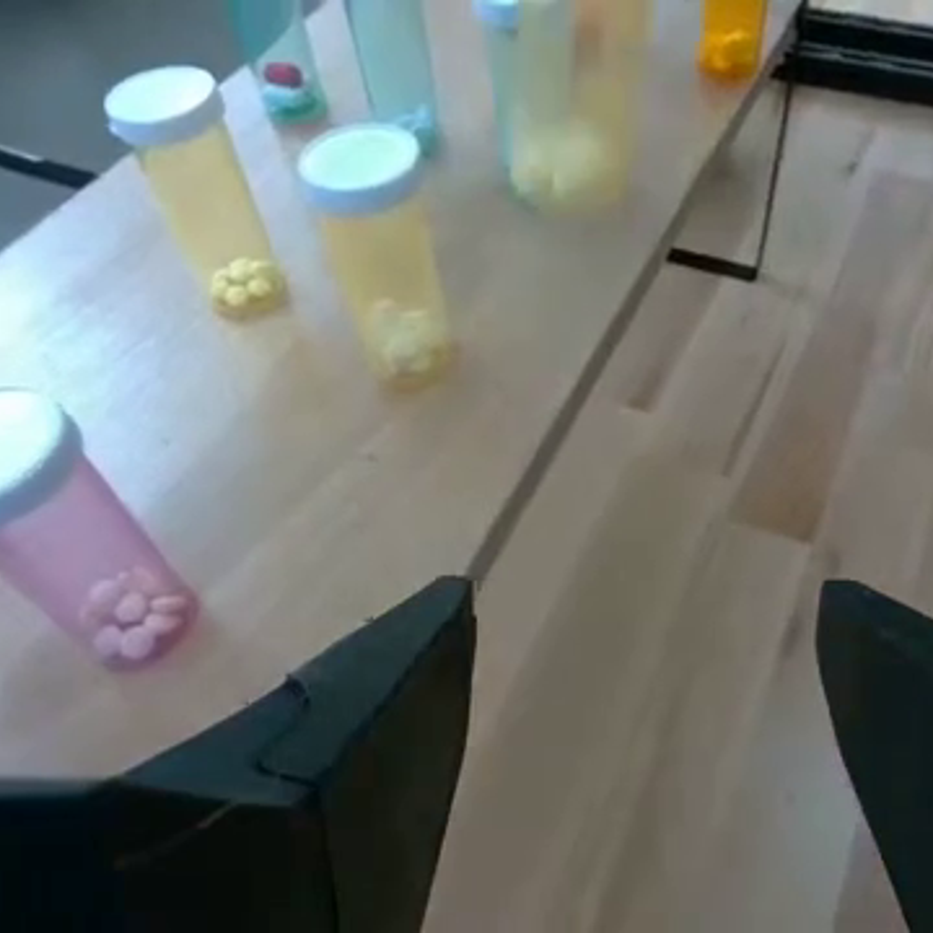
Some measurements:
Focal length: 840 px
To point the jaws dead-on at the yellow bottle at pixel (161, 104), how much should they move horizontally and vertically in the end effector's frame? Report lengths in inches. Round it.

4 in left / 3 in up

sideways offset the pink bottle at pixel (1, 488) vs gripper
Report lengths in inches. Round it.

4 in left

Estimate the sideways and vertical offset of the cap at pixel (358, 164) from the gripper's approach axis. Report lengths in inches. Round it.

2 in left / 2 in up

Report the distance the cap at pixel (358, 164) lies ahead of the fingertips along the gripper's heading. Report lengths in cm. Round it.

10 cm

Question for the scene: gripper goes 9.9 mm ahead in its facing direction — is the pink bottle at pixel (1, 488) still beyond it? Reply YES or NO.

YES

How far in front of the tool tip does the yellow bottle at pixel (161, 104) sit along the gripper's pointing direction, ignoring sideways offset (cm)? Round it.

12 cm

